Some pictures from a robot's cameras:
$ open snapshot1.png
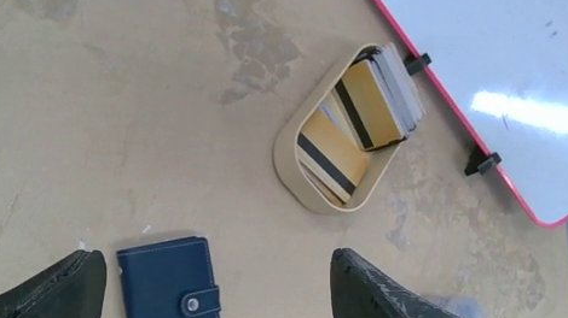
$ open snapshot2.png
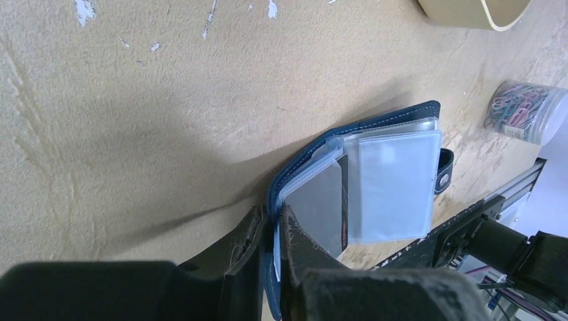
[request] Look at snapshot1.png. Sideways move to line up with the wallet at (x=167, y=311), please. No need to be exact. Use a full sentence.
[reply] To be in line with the wallet at (x=167, y=311), the fingertips should slide 2 inches left.
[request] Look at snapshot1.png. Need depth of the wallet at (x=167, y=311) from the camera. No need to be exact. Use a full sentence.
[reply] The depth of the wallet at (x=167, y=311) is 16 inches.
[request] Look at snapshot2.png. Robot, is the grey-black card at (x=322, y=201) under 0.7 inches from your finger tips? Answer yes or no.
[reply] No
